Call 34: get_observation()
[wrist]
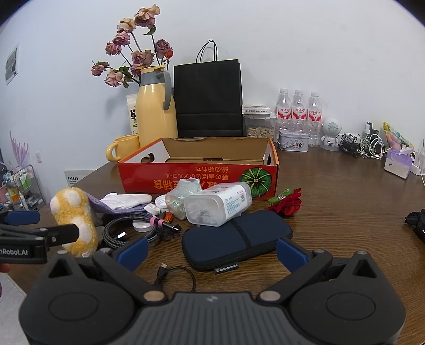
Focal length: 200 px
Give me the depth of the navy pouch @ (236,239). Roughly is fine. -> 23 cm
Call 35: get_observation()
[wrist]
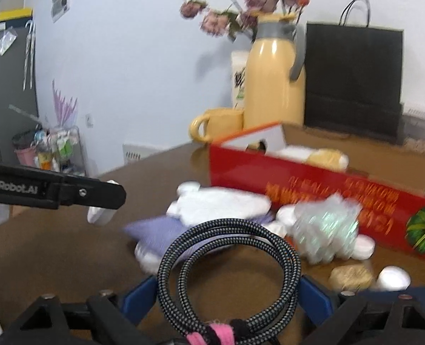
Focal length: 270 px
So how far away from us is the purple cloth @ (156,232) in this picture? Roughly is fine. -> 25 cm
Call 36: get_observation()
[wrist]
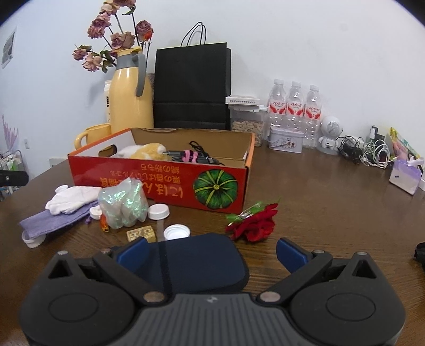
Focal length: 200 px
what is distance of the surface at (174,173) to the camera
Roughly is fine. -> 26 cm
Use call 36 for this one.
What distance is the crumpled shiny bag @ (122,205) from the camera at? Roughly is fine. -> 21 cm
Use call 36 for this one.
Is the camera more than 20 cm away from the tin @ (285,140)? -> Yep
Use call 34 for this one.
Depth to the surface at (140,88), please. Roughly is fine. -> 56 cm
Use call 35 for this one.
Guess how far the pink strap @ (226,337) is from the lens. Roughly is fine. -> 9 cm
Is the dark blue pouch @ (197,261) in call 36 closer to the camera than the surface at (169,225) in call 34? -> Yep
